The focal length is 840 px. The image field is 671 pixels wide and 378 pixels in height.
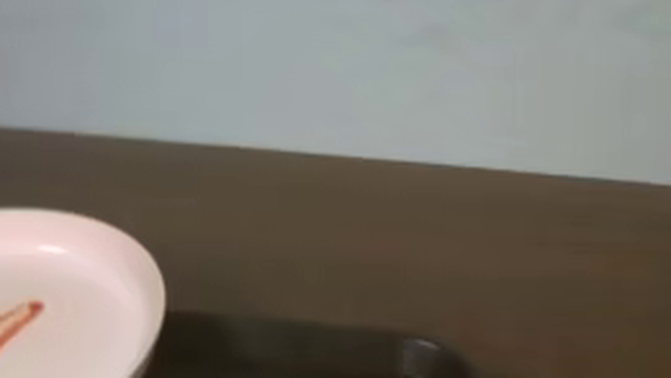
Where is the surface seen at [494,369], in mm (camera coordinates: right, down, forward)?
(78, 88, 399)

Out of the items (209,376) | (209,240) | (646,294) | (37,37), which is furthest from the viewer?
(37,37)

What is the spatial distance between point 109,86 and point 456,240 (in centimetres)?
30.1

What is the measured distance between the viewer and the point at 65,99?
2.236 ft

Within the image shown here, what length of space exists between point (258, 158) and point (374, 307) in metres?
0.224

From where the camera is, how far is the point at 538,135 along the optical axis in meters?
0.604

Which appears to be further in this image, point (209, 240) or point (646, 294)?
point (209, 240)

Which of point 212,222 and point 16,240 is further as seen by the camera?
point 212,222

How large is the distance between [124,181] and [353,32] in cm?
18.9

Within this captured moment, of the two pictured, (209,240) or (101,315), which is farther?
(209,240)

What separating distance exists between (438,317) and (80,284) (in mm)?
180

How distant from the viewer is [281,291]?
46.8 cm

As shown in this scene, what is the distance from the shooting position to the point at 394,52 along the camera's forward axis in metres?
0.606

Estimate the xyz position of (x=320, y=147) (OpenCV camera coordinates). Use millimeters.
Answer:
(-9, -30, 649)

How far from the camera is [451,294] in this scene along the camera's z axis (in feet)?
1.522

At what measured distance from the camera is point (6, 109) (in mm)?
697

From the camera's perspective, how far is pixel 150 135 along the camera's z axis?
2.223 ft

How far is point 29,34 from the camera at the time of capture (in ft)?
2.184

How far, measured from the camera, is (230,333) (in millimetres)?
423

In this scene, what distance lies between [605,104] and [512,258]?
0.516ft

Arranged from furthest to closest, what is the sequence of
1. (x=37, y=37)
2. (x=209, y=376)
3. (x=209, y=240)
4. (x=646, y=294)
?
1. (x=37, y=37)
2. (x=209, y=240)
3. (x=646, y=294)
4. (x=209, y=376)

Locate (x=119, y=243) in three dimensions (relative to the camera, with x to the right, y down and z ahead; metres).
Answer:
(-0.105, 0.028, 0.438)

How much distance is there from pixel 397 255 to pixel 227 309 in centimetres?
10.9
